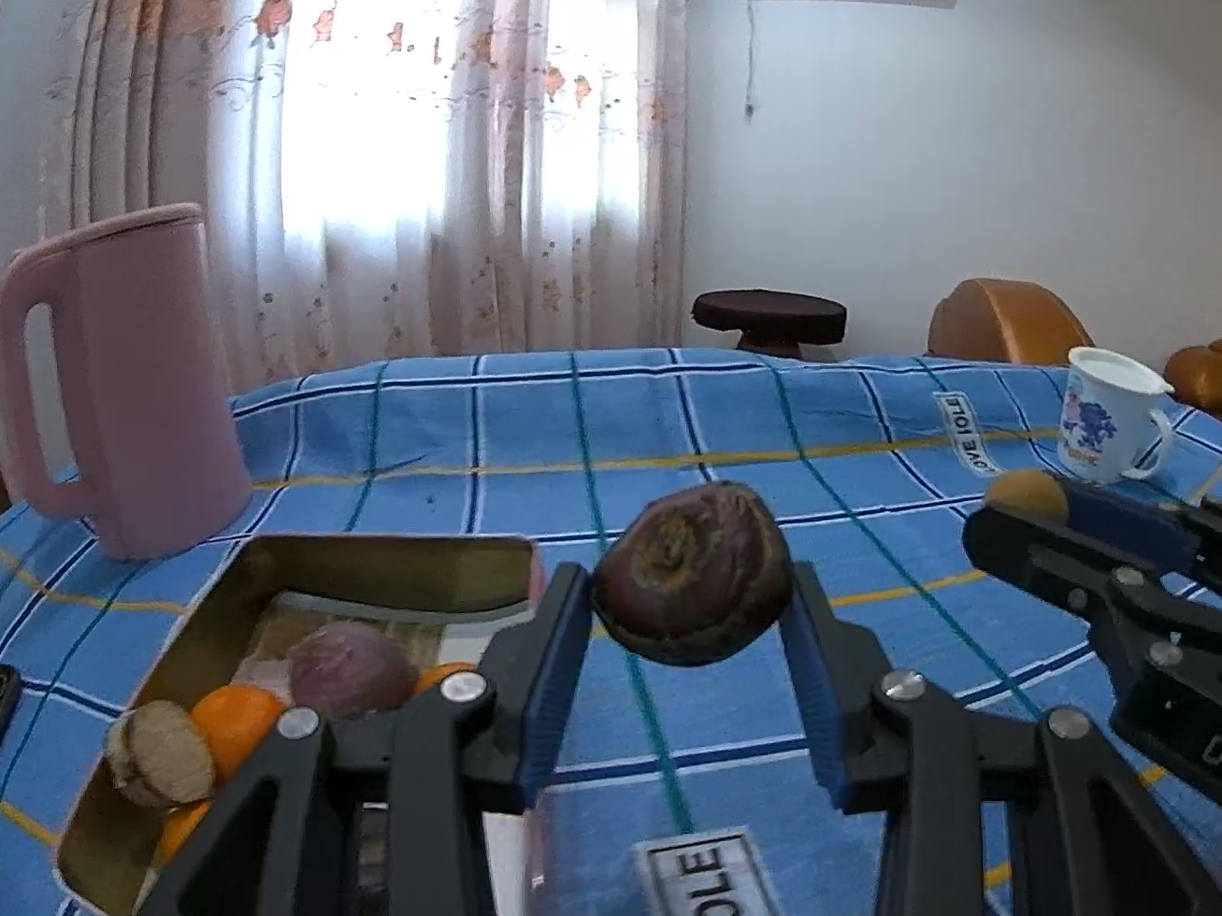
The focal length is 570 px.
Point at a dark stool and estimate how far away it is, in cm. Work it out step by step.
Pixel: (775, 323)
Endpoints: (691, 312), (844, 332)
Apparent size = √((844 − 691)² + (332 − 312)²) = 154 px
Physical size ≈ 58.6 cm
Depth = focal length × physical size ÷ apparent size = 570 × 58.6 ÷ 154 = 216.9 cm
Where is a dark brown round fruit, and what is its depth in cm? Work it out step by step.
Pixel: (697, 577)
Endpoints: (610, 632), (776, 523)
Apparent size = √((776 − 610)² + (632 − 523)²) = 199 px
Physical size ≈ 3.9 cm
Depth = focal length × physical size ÷ apparent size = 570 × 3.9 ÷ 199 = 11.2 cm
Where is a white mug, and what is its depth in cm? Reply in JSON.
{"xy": [1108, 421], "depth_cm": 37.4}
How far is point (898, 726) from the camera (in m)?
0.070
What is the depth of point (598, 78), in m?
1.699
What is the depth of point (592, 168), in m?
1.852
